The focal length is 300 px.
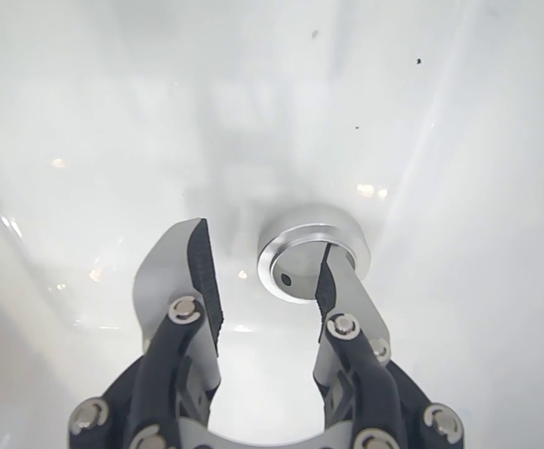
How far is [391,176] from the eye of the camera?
4.71 inches

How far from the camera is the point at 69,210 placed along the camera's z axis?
12.8cm

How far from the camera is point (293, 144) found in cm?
11.2

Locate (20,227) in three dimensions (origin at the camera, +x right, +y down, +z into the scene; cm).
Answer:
(-11.9, 0.1, 13.4)

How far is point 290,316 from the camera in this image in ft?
0.557

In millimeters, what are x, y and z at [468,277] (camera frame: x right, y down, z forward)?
(104, 28, 156)

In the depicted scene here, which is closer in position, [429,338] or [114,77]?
[114,77]

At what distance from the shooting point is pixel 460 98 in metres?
0.103

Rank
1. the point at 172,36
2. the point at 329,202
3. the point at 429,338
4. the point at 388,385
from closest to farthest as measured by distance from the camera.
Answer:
the point at 388,385 < the point at 172,36 < the point at 329,202 < the point at 429,338

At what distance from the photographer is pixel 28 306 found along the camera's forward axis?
170 millimetres

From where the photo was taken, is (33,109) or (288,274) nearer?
(33,109)

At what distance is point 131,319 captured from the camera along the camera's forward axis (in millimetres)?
173

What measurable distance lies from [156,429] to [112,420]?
1.7 cm

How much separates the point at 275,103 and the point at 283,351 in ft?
0.507

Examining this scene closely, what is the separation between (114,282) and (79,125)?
0.084m

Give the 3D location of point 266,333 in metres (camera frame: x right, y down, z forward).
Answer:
(-0.003, 0.068, 0.181)

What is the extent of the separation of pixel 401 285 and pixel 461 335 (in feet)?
0.256

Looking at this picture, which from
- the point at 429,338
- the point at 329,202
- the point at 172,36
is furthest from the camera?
the point at 429,338

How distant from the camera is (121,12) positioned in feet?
0.291

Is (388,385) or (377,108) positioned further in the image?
(377,108)

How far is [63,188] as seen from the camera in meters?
0.122

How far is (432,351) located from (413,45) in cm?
19.1

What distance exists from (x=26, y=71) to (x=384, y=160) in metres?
0.129
